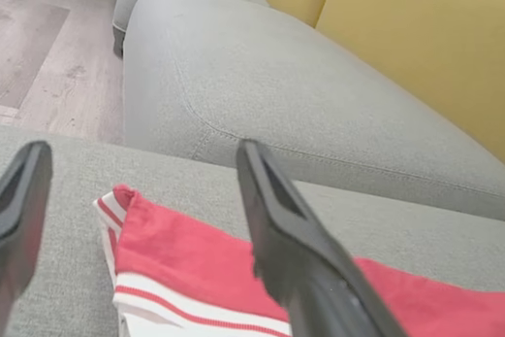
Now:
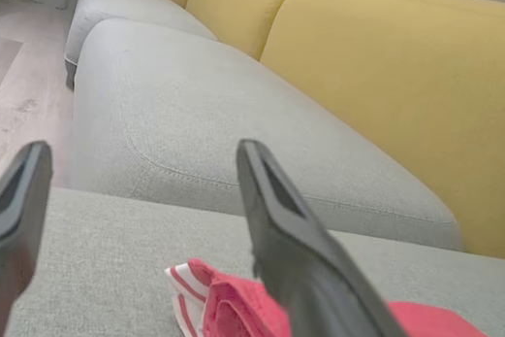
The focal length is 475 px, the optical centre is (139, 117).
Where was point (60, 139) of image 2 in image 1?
[108, 106]
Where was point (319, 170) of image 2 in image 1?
[386, 140]
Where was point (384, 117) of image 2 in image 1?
[453, 87]
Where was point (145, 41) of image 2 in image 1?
[199, 5]
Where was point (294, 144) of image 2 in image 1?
[359, 112]
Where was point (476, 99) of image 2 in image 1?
out of view
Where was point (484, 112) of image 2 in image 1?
out of view
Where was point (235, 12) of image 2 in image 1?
out of view
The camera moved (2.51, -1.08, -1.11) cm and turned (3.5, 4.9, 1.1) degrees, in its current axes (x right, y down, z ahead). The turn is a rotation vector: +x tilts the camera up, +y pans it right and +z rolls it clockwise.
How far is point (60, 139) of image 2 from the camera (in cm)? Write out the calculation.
Match in image 1: (108, 106)
Lens distortion: small
Without the rotation = (108, 106) rotated by (-3.5, -4.9, -1.1) degrees = (67, 136)
Parallax in x = 67 - 60 = 7 px, too small to triangulate
Depth: about 138.3 cm
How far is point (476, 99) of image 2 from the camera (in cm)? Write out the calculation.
Match in image 1: out of view, so can't triangulate
Depth: about 79.3 cm
